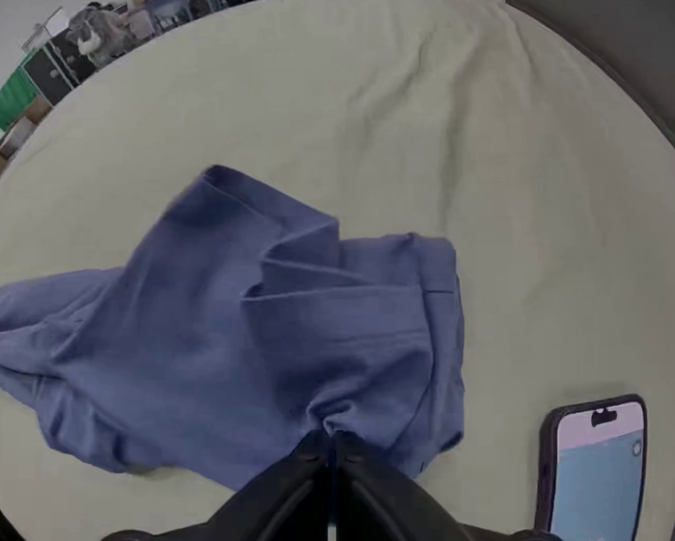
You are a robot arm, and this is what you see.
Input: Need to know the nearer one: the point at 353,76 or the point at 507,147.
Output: the point at 507,147
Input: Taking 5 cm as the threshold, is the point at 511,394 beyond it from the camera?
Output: yes
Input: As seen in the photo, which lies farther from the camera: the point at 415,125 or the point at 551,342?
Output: the point at 415,125
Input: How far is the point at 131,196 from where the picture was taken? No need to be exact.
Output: 24 cm
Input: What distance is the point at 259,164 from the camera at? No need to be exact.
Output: 22 cm
